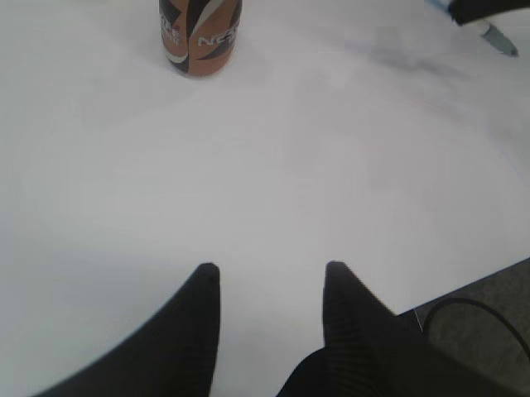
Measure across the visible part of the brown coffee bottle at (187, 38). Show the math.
Physical size ≈ 5.4 cm
Edges: (161, 38), (235, 38)
Size in the image = 235 - 161 = 74 px
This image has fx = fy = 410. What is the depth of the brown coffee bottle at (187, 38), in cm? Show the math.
Depth = focal length · physical size / size in the image = 410 · 5.4 / 74 = 29.9 cm
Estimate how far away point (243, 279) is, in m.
0.323
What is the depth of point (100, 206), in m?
0.310
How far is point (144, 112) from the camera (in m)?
0.330
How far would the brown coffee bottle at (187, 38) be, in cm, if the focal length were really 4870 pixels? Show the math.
Depth = focal length · physical size / size in the image = 4870 · 5.4 / 74 = 355.4 cm
